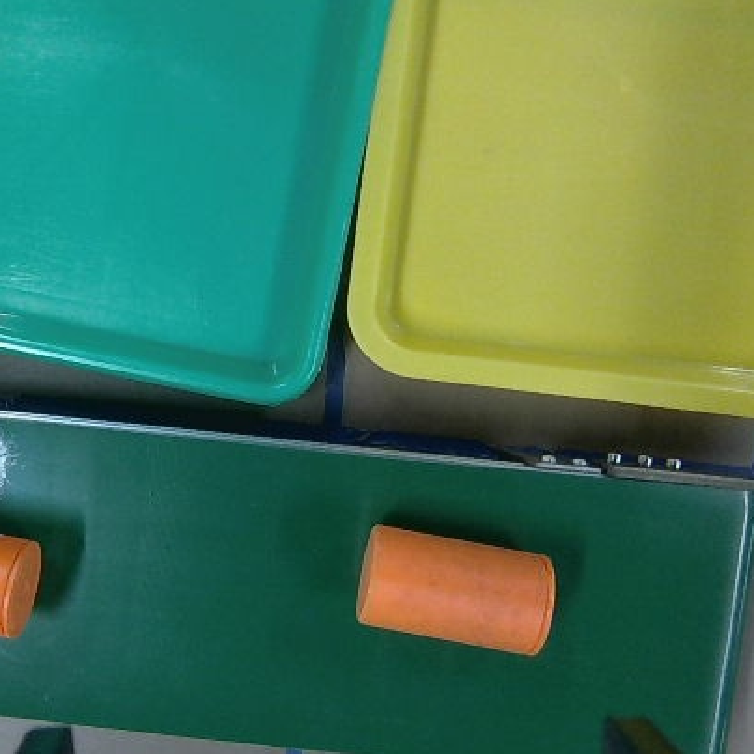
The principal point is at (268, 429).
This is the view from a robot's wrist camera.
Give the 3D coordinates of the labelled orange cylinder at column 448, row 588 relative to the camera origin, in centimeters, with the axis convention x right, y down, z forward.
[8.2, 7.3, 39.5]

